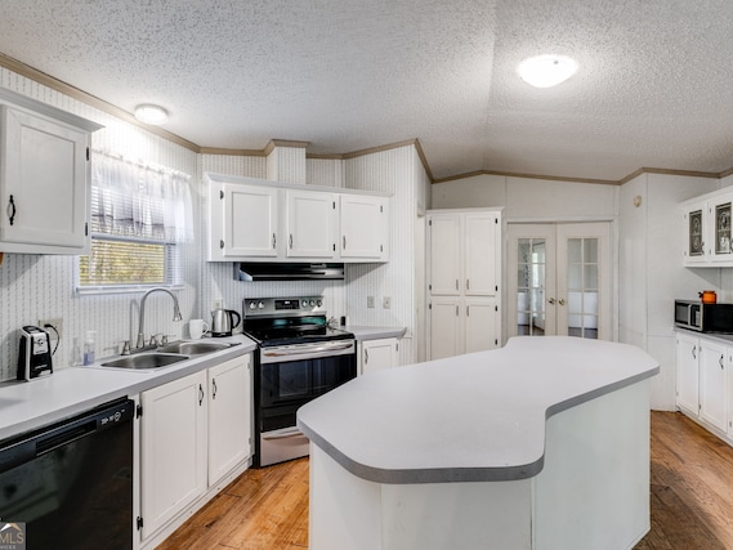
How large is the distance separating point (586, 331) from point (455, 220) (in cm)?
209

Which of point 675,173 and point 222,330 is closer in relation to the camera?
point 222,330

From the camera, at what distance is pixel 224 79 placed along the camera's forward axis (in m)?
2.29

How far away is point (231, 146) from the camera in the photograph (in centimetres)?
341

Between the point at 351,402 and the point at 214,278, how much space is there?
2.30 metres

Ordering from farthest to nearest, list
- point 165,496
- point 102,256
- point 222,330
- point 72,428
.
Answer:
point 222,330 > point 102,256 > point 165,496 > point 72,428

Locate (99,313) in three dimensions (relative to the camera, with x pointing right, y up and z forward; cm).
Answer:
(-161, -23, 238)

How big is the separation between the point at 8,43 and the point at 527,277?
4934 mm

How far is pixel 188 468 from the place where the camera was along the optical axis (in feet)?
7.28

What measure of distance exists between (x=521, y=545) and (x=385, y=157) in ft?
10.6

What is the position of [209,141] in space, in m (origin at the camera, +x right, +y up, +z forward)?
(-1.29, 1.10, 3.25)

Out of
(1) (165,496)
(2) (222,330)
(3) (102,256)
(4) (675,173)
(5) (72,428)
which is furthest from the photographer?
(4) (675,173)

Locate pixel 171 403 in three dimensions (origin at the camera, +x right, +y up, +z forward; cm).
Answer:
(-103, -68, 209)

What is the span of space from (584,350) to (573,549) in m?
1.10

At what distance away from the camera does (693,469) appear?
294 centimetres

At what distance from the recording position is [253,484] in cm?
266

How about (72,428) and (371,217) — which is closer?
(72,428)

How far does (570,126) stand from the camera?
316 cm

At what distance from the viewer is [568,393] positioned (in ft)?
4.99

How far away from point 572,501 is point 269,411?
202 cm

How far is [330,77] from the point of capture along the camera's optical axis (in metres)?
2.36

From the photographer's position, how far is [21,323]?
197 cm

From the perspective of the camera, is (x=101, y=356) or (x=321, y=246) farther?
(x=321, y=246)
